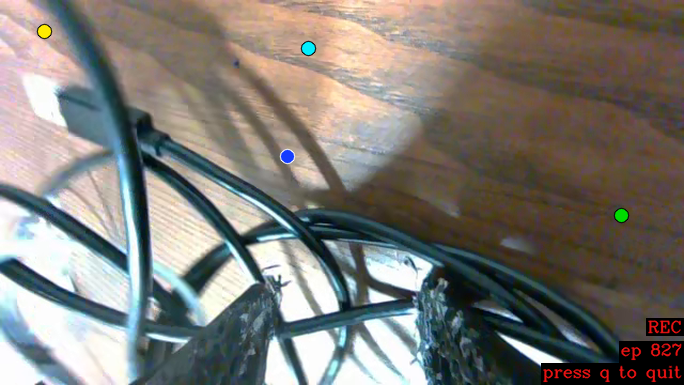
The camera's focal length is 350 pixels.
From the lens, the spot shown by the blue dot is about eleven centimetres away.
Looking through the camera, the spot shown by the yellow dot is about seventeen centimetres away.
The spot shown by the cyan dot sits ten centimetres from the camera.
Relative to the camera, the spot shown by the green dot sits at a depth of seven centimetres.
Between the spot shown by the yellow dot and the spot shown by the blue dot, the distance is sixteen centimetres.
